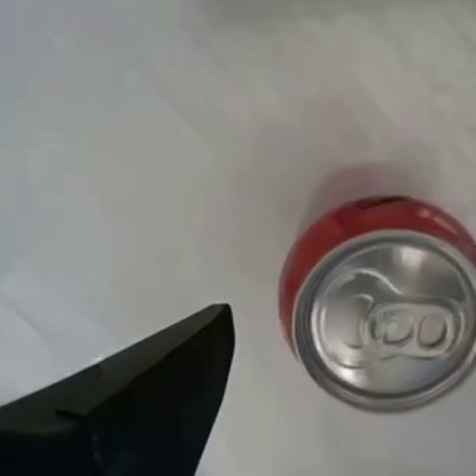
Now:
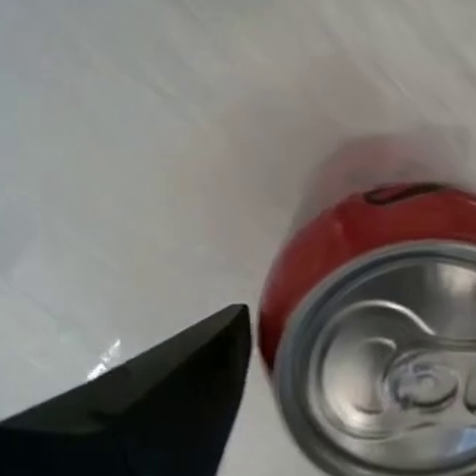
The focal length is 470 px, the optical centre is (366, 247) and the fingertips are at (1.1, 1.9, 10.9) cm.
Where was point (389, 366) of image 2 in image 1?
[368, 314]
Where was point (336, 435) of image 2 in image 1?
[332, 366]
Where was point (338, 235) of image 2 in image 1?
[334, 228]
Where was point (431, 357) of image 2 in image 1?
[396, 308]
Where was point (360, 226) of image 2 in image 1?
[349, 222]
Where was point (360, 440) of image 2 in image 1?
[348, 369]
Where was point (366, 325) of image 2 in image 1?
[353, 286]
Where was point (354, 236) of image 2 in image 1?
[345, 228]
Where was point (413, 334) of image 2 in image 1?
[384, 291]
